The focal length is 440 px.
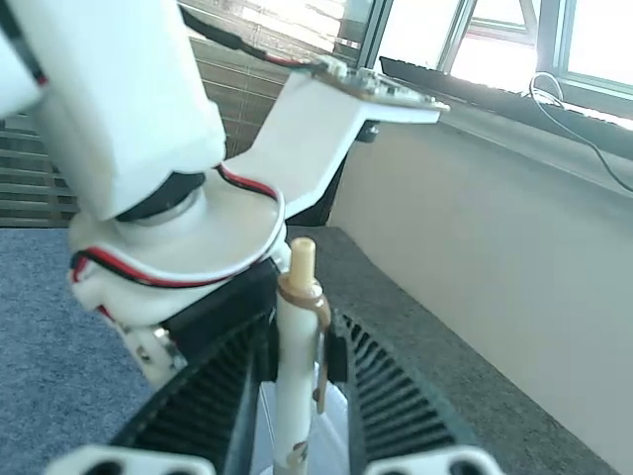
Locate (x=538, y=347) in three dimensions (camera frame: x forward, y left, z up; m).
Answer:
(0.498, -0.233, -0.122)

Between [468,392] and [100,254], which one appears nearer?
[100,254]

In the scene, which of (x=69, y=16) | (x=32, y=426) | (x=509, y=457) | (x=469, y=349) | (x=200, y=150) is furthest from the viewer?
(x=469, y=349)

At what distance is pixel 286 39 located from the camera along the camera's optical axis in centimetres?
67.3

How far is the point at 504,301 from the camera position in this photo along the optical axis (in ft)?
1.744

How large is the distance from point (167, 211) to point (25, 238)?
47.6cm

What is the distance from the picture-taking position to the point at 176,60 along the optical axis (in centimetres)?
9.3

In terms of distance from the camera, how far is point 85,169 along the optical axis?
0.321 feet

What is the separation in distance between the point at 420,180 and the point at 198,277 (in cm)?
56.3

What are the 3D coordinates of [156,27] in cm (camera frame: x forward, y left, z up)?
(8.7, 3.4, 4.1)

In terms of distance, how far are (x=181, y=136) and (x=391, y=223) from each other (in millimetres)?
604

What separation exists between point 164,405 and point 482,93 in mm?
533

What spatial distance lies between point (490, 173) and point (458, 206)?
6.1cm

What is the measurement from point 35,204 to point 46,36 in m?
0.617

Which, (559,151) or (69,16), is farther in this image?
(559,151)

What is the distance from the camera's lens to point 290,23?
2.183 feet

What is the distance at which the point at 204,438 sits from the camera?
0.082 m

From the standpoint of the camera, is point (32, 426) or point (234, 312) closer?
point (234, 312)

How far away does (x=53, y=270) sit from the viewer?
45.9 centimetres

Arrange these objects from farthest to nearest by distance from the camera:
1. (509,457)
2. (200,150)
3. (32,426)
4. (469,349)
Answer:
(469,349), (509,457), (32,426), (200,150)

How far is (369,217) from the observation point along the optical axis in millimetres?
733

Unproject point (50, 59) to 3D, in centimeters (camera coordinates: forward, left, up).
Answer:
(8.1, 5.1, 3.2)

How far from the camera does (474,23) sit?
2.746 feet
